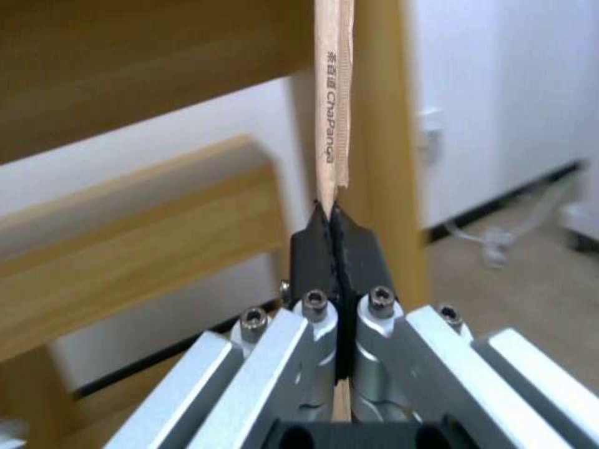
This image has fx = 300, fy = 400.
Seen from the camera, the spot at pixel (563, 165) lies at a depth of 1175 mm.
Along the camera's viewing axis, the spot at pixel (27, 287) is 341 mm out.
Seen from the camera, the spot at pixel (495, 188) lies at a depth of 1114 mm.
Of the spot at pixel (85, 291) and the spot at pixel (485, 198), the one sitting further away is the spot at pixel (485, 198).
